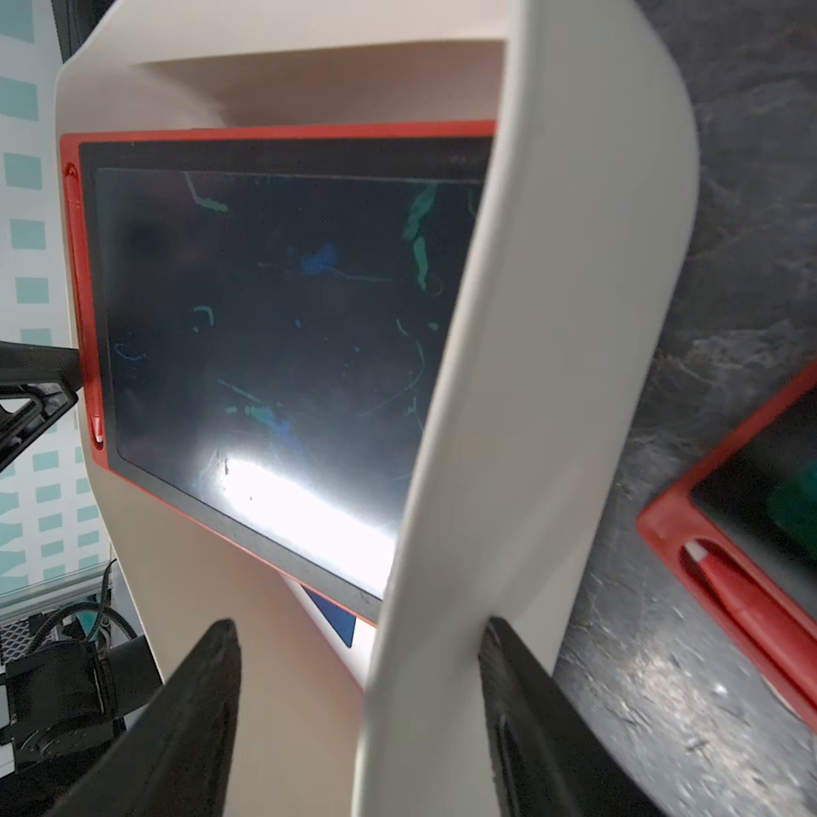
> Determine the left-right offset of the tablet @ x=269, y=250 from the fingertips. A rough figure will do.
3 centimetres to the left.
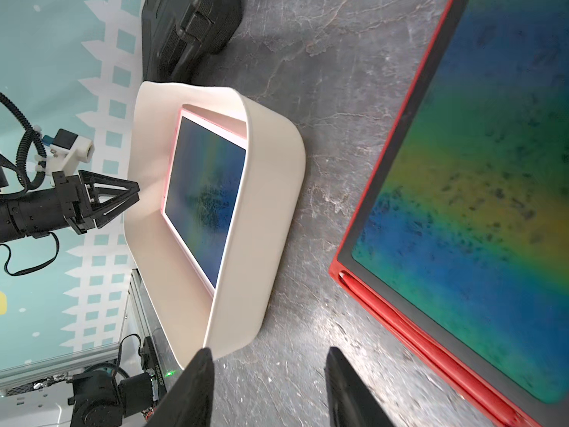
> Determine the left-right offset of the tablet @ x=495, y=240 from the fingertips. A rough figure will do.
12 centimetres to the right.
